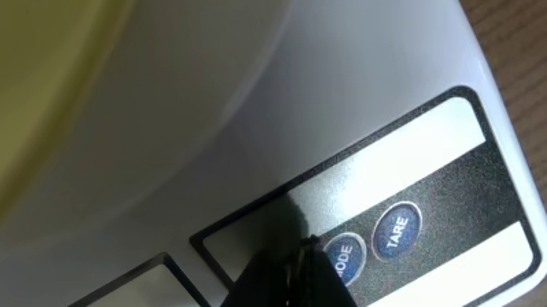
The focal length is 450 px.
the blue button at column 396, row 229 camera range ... 0.10 meters.
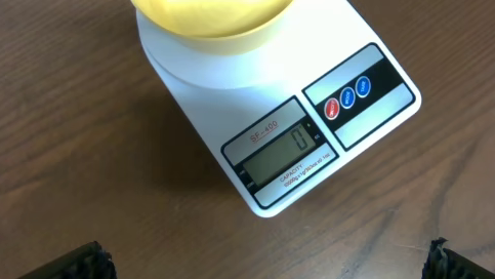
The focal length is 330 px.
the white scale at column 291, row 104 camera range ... 0.24 meters.
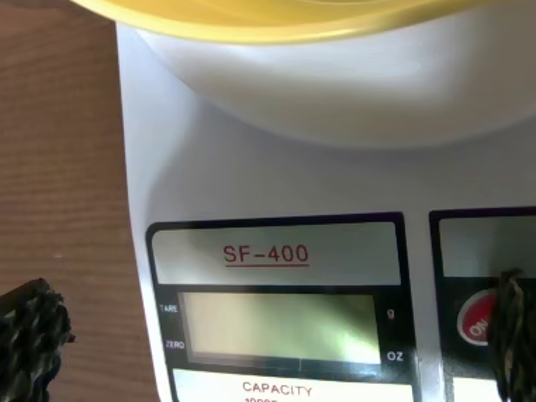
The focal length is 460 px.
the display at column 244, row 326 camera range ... 0.12 meters.
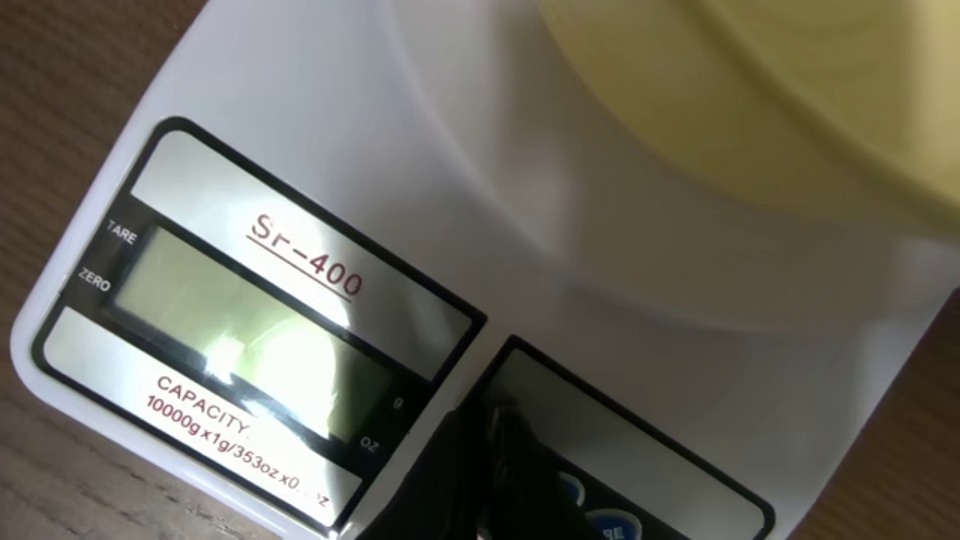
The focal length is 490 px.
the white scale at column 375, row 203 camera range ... 0.09 meters.
